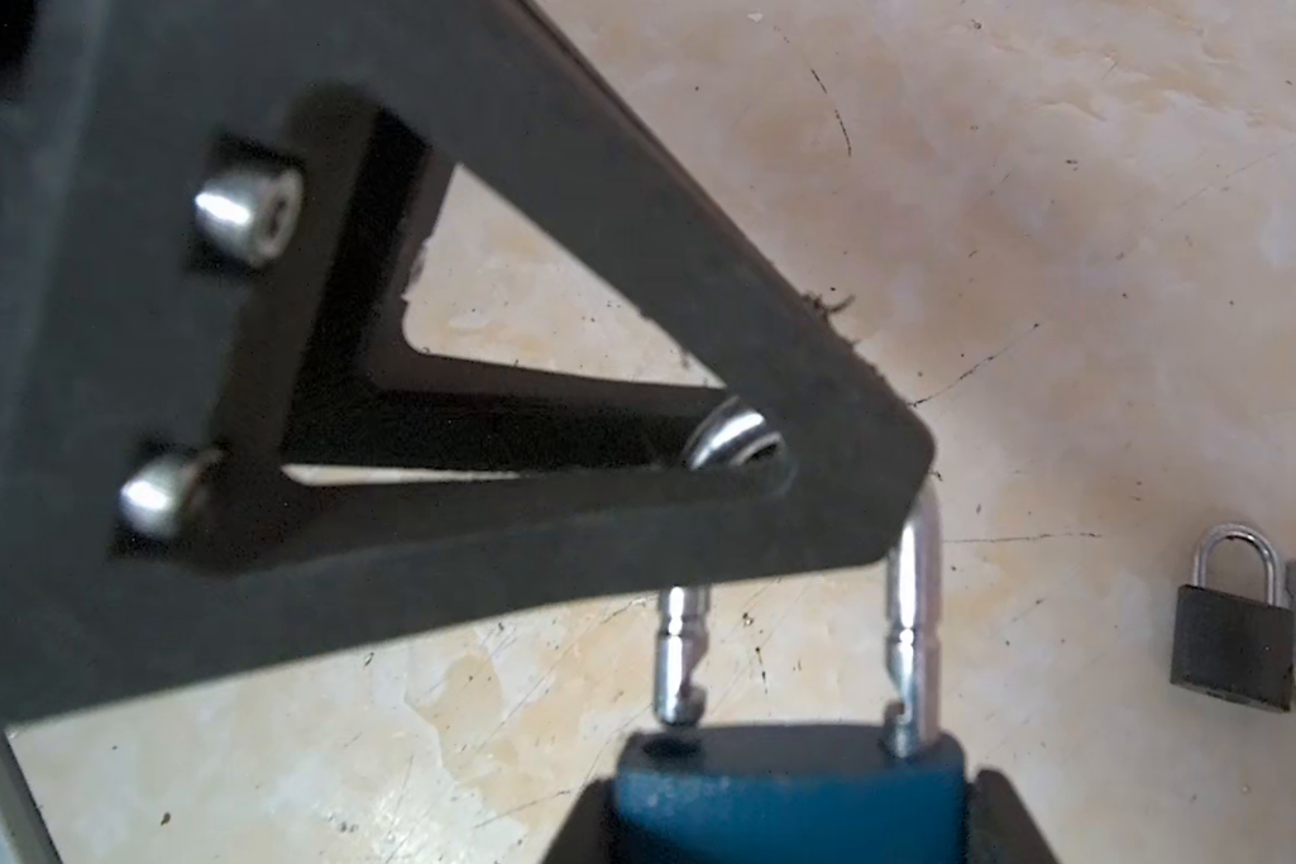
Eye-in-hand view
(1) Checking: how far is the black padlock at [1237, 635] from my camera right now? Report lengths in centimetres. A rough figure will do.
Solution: 26 centimetres.
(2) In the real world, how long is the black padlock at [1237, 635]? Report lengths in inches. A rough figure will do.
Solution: 2 inches.
